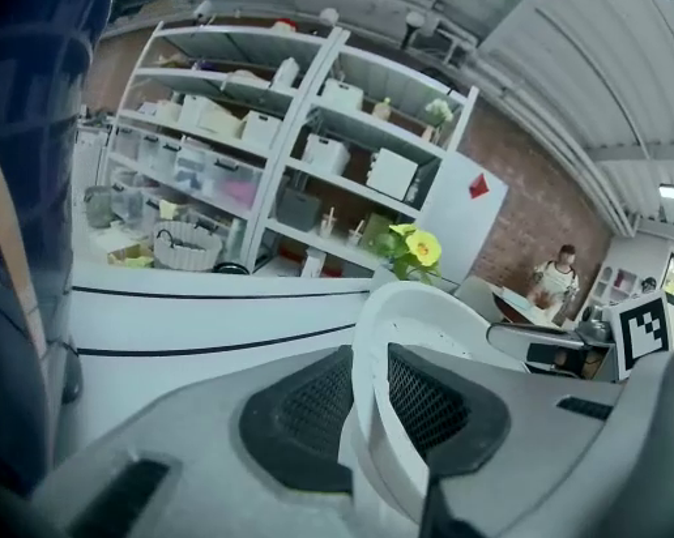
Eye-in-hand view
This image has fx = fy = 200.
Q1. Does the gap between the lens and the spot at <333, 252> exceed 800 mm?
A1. Yes

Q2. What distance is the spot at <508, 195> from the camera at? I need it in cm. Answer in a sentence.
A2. The z-distance from the camera to the spot at <508, 195> is 151.9 cm.

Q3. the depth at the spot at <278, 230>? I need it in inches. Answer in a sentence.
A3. Along the camera's viewing axis, the spot at <278, 230> is 49.6 in out.

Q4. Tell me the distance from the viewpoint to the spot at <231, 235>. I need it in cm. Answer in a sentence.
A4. Measured from the camera, the spot at <231, 235> is 128.1 cm away.

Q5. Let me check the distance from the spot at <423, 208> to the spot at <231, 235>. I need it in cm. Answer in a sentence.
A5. The segment joining the spot at <423, 208> and the spot at <231, 235> has a length of 127.6 cm.

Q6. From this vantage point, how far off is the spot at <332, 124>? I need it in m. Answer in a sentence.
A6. Looking through the camera, the spot at <332, 124> is about 1.291 m away.

